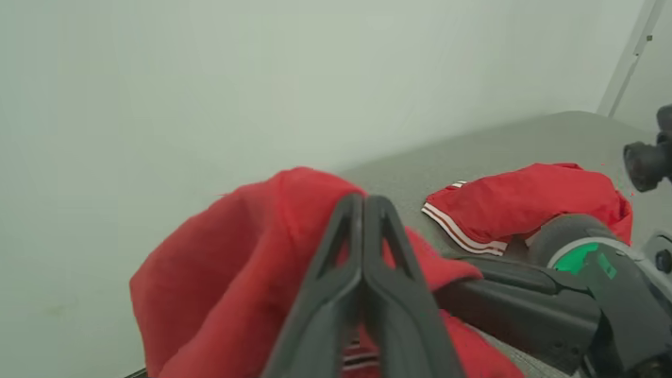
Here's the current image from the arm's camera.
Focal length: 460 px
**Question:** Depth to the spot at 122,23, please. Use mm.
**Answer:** 441

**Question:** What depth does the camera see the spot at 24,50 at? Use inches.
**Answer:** 15.6

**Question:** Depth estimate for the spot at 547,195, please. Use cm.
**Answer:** 48.4

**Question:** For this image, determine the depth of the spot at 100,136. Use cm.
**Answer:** 47.7

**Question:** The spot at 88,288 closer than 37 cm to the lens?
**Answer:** no

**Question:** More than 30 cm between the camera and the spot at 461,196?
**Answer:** yes

